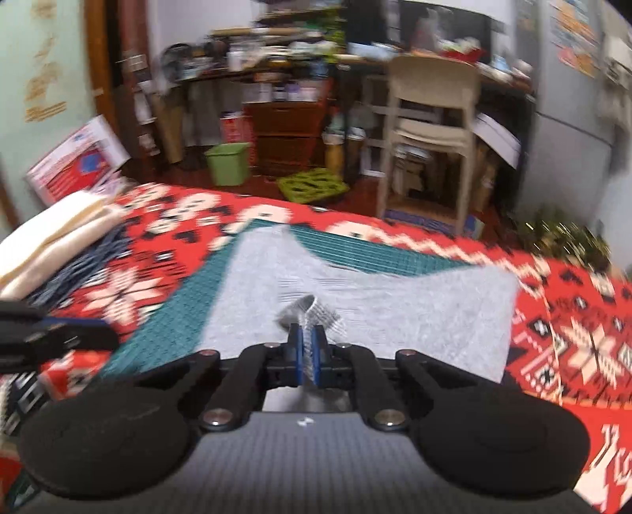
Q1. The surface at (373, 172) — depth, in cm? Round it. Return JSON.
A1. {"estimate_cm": 175}

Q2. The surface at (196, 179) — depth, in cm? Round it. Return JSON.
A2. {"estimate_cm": 189}

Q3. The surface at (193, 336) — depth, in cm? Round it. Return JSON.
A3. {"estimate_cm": 23}

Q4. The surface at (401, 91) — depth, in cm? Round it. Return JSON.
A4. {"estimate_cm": 91}

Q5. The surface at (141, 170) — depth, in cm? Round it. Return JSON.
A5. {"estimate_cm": 173}

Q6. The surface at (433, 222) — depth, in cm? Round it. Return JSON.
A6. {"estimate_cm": 126}

